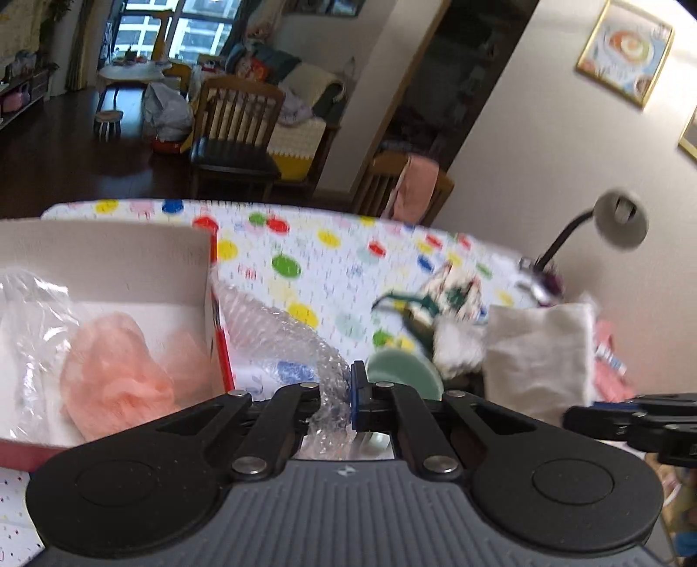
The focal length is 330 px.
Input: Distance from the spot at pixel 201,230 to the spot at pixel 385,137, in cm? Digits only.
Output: 331.6
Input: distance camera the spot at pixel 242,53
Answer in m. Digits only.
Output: 2.974
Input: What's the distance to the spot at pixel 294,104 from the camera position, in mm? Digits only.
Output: 1625
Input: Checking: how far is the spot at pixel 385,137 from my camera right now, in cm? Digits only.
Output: 315.5
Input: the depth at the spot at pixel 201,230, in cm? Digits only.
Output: 28.8
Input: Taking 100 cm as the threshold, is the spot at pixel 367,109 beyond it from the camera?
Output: yes
